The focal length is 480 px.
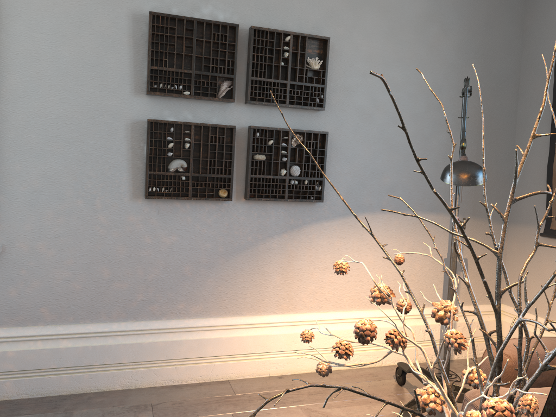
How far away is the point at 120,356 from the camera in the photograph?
8.40 feet

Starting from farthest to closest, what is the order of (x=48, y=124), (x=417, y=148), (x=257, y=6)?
1. (x=417, y=148)
2. (x=257, y=6)
3. (x=48, y=124)

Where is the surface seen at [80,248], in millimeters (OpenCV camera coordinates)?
(-1024, 226, 2498)

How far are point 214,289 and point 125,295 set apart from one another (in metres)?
0.48

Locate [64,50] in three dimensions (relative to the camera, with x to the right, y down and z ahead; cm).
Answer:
(-107, -78, 241)

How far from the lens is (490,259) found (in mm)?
3323

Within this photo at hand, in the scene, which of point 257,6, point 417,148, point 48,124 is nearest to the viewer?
point 48,124

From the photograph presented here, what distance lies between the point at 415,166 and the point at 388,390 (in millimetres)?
1367

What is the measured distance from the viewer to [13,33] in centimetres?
233

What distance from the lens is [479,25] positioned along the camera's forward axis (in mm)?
3157

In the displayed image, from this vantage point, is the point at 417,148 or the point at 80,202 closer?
the point at 80,202

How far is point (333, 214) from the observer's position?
2931mm

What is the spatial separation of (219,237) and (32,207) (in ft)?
3.16

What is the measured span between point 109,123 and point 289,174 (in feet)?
3.34

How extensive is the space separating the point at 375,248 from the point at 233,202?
966 mm

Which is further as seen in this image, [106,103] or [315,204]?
[315,204]

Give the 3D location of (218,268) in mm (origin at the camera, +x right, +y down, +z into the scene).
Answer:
(-340, 358, 2731)

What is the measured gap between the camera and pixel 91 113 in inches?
97.1

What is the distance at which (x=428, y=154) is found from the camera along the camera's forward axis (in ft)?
10.2

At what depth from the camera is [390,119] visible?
3006 mm

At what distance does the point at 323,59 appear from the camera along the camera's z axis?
281 cm

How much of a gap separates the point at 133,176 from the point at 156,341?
900 millimetres

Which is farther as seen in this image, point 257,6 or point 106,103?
point 257,6
